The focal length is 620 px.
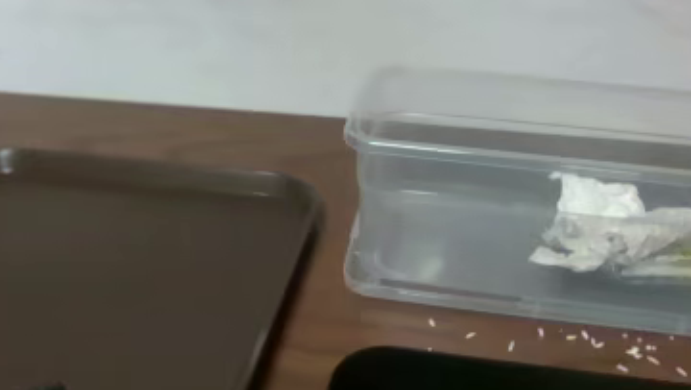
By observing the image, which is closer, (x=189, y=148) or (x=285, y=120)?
(x=189, y=148)

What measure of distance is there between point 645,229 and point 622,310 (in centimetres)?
5.0

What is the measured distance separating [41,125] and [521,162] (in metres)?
0.471

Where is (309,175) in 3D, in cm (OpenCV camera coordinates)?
(-2.9, -1.6, 52.5)

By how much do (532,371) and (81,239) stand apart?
314 mm

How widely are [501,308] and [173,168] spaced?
28.5 cm

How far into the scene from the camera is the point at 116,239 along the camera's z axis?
0.436m

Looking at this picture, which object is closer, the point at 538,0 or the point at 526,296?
the point at 526,296

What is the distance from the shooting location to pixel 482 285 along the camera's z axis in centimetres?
39.2

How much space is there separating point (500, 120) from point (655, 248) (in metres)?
0.141

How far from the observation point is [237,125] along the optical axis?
615 mm

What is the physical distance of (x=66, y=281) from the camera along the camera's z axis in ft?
1.295

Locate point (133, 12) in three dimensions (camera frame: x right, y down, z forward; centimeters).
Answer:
(-20.5, -17.7, 61.4)

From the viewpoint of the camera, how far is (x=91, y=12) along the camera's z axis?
0.622 meters

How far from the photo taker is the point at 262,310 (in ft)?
1.223

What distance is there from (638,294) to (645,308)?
0.011 meters

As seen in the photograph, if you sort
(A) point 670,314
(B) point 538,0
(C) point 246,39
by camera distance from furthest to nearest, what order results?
(C) point 246,39 → (B) point 538,0 → (A) point 670,314

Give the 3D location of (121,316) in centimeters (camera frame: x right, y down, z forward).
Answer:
(-13.0, 7.1, 36.7)

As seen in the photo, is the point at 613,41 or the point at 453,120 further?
the point at 613,41

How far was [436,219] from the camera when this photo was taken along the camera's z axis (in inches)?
15.65

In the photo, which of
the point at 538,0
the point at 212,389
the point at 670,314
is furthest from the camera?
the point at 538,0

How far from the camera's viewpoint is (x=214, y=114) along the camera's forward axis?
63.8 centimetres

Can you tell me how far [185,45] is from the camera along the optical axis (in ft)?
2.038
